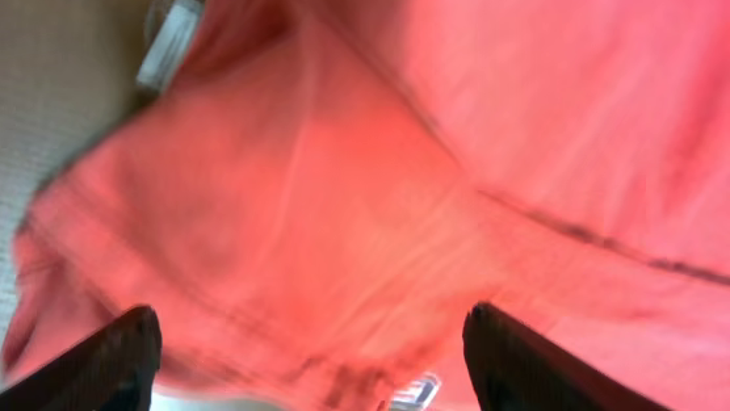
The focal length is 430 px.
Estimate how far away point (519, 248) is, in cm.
24.7
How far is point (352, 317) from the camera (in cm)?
21.6
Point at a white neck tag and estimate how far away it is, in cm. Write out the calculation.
Position in the image: (170, 40)
Edges: (156, 36), (187, 50)
Apparent size = sqrt((187 - 156)^2 + (50 - 36)^2) = 34 px
Physical size ≈ 1.2 cm
Depth = focal length * physical size / apparent size = 430 * 1.2 / 34 = 15.2 cm
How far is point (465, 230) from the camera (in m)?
0.231
